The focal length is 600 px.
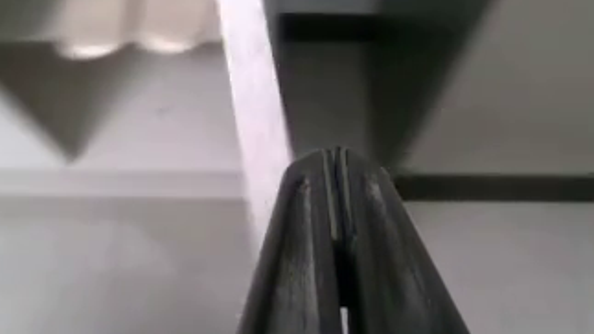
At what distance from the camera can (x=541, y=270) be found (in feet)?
3.205

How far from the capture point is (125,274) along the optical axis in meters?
0.978

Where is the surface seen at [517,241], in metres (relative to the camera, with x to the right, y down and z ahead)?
(0.363, 0.123, 0.988)

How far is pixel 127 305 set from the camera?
3.185 feet

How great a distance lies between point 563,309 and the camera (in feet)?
3.124

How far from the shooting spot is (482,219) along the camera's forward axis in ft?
3.270

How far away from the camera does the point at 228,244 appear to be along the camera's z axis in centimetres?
98.3

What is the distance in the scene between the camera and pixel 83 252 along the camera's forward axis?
3.251ft

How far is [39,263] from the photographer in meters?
0.990

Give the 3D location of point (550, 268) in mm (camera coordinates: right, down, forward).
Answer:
(414, 167, 978)

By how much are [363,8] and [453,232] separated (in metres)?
0.397

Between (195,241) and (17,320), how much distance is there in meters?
0.321

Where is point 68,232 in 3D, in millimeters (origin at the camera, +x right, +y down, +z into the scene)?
(-386, 111, 1007)

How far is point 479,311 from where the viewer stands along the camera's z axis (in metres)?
0.954
